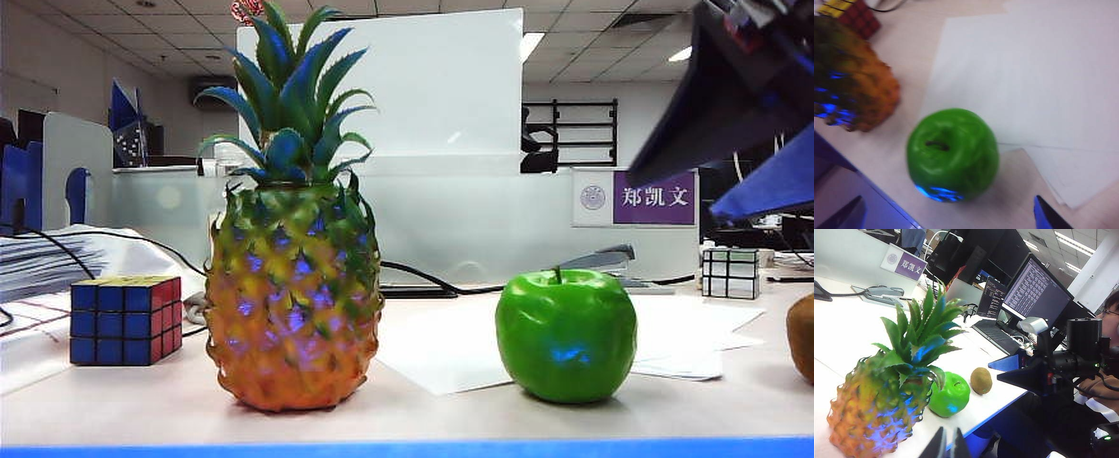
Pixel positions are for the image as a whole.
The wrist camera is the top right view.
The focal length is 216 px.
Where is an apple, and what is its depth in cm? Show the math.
Position in the image: (952, 153)
Edge pixels: (946, 109), (958, 201)
Size in the image = sqrt((958 - 946)^2 + (201 - 109)^2) = 93 px
Actual size ≈ 7.4 cm
Depth = focal length * actual size / size in the image = 216 * 7.4 / 93 = 17.2 cm
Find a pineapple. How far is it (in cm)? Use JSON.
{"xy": [857, 91], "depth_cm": 21.5}
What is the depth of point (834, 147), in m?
0.28
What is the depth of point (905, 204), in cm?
22.2
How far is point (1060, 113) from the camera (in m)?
0.23
